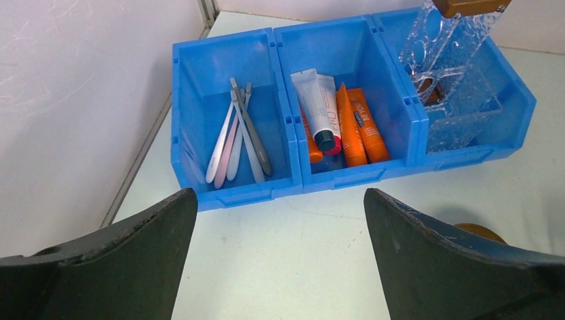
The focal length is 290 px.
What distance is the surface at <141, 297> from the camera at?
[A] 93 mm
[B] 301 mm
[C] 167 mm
[A] 93 mm

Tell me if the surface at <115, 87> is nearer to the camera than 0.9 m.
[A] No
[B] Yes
[B] Yes

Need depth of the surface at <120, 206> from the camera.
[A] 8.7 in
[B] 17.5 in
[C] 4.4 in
[B] 17.5 in

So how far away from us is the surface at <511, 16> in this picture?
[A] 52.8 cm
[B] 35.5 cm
[A] 52.8 cm

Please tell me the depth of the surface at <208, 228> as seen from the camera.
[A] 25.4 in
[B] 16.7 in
[B] 16.7 in

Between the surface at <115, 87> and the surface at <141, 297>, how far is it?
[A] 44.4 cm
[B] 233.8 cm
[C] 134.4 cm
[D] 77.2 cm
[A] 44.4 cm

